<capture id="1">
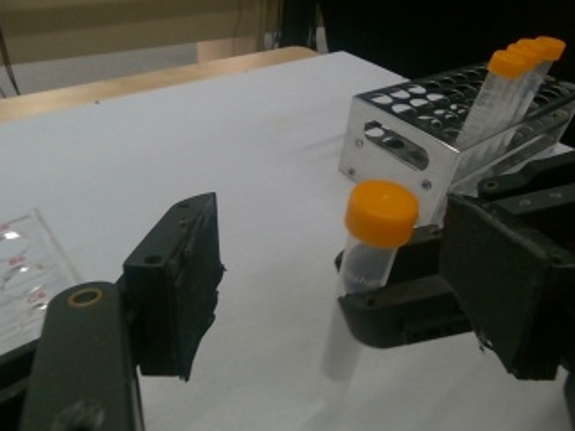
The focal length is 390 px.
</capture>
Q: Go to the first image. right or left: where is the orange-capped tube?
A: Right
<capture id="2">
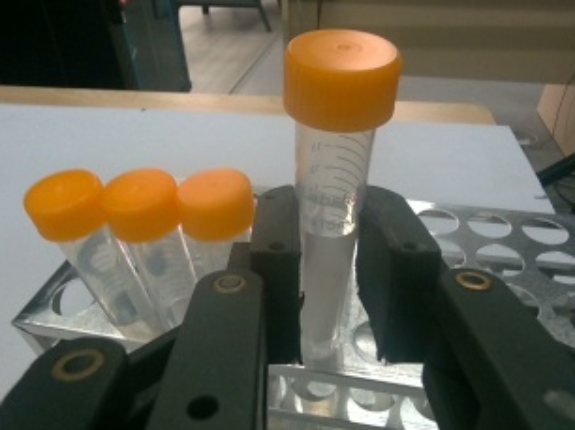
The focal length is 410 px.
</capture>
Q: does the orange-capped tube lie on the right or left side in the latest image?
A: Left
